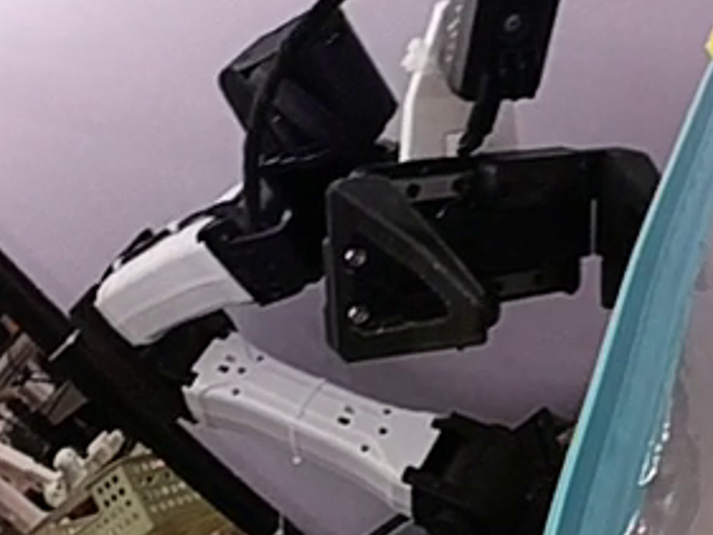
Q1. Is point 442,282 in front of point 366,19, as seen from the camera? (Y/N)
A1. Y.

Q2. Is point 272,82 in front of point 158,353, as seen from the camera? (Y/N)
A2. Y.

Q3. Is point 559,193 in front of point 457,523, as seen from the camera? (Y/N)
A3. Y.

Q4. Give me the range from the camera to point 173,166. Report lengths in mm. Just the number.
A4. 750

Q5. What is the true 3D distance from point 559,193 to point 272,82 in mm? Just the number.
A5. 135

